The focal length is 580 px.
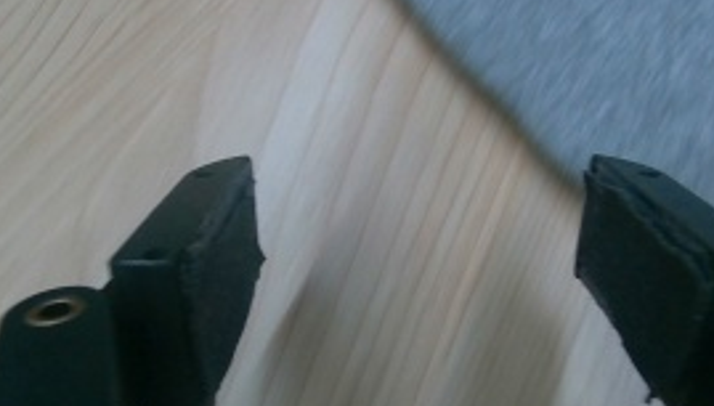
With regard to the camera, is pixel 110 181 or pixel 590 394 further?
pixel 110 181

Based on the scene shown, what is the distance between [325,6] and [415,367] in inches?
3.71

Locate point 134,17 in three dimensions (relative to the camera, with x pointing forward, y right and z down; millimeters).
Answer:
(153, -58, -49)

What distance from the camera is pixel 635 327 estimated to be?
8.2cm

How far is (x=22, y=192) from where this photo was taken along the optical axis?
13.3cm

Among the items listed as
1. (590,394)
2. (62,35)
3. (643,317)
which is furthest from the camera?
(62,35)

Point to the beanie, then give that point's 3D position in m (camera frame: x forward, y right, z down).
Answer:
[678,19], at (0.140, 0.080, -0.046)

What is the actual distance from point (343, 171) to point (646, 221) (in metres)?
0.068

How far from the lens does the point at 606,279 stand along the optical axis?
0.296 feet

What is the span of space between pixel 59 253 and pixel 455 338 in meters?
0.086

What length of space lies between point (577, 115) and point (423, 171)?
0.038 m

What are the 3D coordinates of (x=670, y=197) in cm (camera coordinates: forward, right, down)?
(8.1, 4.5, -0.1)

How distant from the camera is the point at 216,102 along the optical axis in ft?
0.461

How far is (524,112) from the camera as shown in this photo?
0.133m

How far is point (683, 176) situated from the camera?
4.90 inches

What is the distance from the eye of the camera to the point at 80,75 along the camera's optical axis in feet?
0.479

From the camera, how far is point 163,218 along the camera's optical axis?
8.1 centimetres

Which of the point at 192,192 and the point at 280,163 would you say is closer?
the point at 192,192
